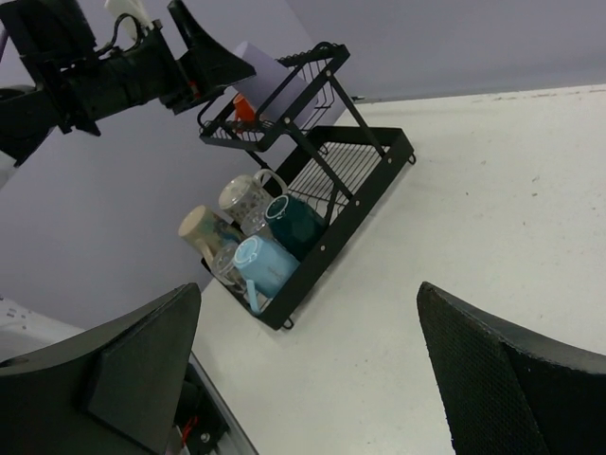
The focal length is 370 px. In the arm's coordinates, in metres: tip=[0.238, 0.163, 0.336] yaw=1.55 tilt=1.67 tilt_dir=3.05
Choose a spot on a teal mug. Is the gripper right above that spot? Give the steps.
Teal mug: pixel (297, 227)
Spot straight below the gripper: below the picture
Gap right in the picture ≈ -0.179 m
Gap up in the picture ≈ 0.333 m
Picture right, in the arm's axes = (cos(yaw), sin(yaw)) = (cos(1.55), sin(1.55)) = (0.021, 1.000)
Picture up, in the arm's axes = (-sin(yaw), cos(yaw)) = (-1.000, 0.021)
Move = gap right * picture right + gap up * picture up = -0.179 * (0.021, 1.000) + 0.333 * (-1.000, 0.021) = (-0.337, -0.172) m
New position = tip + move = (0.238, 0.163) + (-0.337, -0.172) = (-0.099, -0.009) m
Length of the move = sqrt((-0.337)^2 + (-0.172)^2) = 0.378 m
Lined up (within 0.02 m)? 0.378 >= 0.02, so no
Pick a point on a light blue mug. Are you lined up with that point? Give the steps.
Light blue mug: pixel (266, 265)
Spot straight below the gripper: below the picture
Gap right in the picture ≈ -0.233 m
Gap up in the picture ≈ 0.278 m
Picture right, in the arm's axes = (cos(yaw), sin(yaw)) = (cos(1.55), sin(1.55)) = (0.021, 1.000)
Picture up, in the arm's axes = (-sin(yaw), cos(yaw)) = (-1.000, 0.021)
Move = gap right * picture right + gap up * picture up = -0.233 * (0.021, 1.000) + 0.278 * (-1.000, 0.021) = (-0.283, -0.227) m
New position = tip + move = (0.238, 0.163) + (-0.283, -0.227) = (-0.045, -0.064) m
Length of the move = sqrt((-0.283)^2 + (-0.227)^2) = 0.363 m
Lined up (within 0.02 m)? 0.363 >= 0.02, so no
